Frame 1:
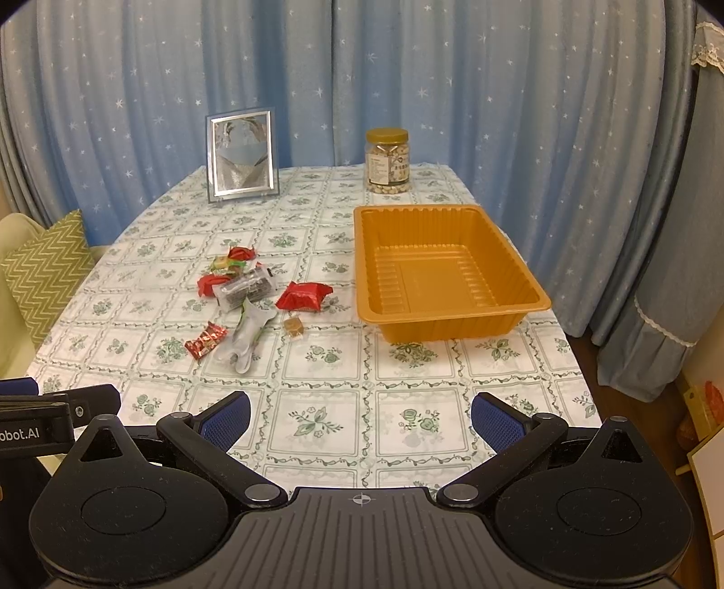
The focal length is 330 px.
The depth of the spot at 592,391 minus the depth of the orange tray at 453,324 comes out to 0.809 meters.
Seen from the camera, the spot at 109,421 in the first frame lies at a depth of 0.069 meters.
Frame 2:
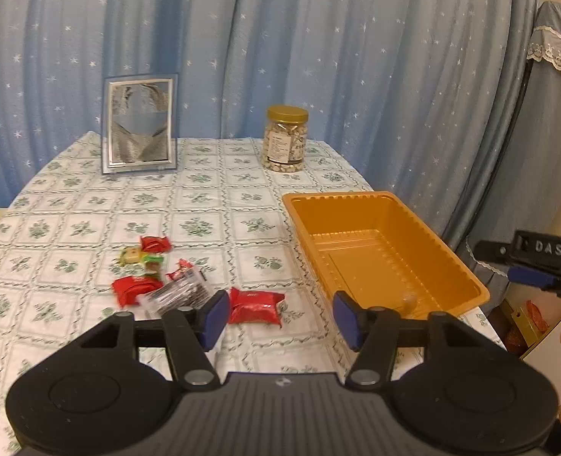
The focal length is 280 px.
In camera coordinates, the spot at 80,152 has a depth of 0.610 meters.
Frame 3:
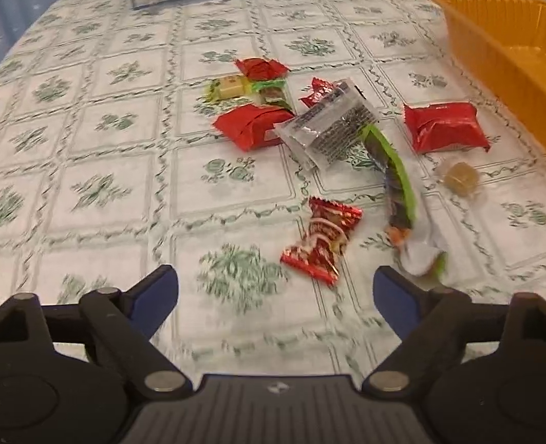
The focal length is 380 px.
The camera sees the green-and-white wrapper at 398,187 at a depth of 0.223 meters.
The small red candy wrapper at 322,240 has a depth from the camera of 0.218 meters.
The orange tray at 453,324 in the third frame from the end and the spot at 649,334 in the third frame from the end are 1.162 meters apart.
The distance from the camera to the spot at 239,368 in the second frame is 0.262 meters.
